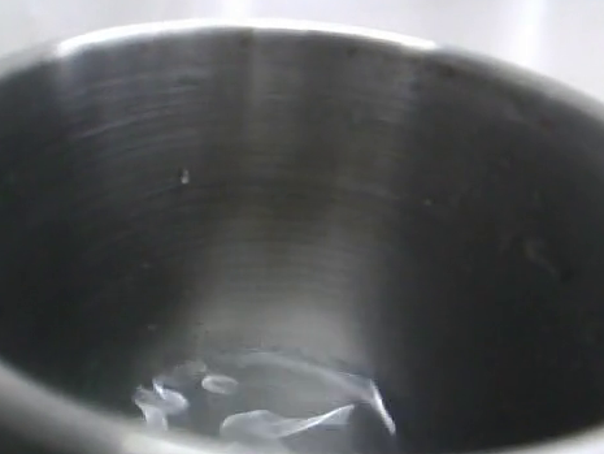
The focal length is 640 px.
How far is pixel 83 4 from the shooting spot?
24.1 cm

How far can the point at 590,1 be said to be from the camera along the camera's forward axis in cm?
34.1

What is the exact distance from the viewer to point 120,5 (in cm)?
24.6

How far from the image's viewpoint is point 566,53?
35.4 centimetres

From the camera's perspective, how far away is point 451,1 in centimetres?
30.6

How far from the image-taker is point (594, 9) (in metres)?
0.345
